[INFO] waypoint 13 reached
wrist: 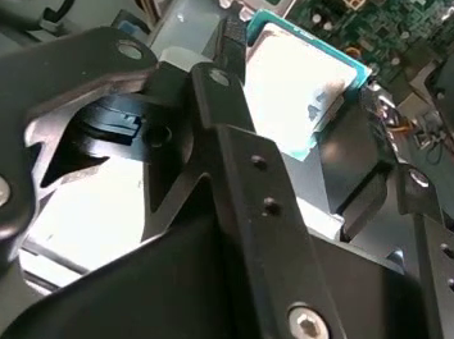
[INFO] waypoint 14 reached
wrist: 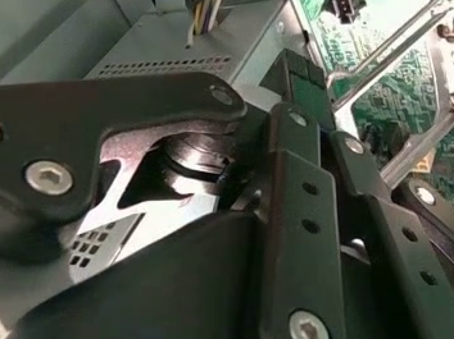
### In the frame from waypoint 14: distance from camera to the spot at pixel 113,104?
9.5 cm.

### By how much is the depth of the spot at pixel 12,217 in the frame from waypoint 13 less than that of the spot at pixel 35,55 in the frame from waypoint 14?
15.9 cm.

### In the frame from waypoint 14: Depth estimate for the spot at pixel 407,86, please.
20.2 cm.

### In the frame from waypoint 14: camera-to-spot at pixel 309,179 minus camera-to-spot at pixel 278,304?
2.8 cm.

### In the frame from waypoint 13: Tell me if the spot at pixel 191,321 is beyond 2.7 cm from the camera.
Yes.

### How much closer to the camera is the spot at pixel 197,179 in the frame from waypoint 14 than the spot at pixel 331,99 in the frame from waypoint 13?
3.4 cm.

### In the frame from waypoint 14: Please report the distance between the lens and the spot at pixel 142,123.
9.6 cm.

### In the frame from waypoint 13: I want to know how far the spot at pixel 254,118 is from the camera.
15.2 cm.

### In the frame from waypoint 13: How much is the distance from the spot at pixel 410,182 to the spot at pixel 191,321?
7.2 cm.

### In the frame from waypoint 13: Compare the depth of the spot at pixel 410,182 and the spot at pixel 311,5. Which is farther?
The spot at pixel 311,5.

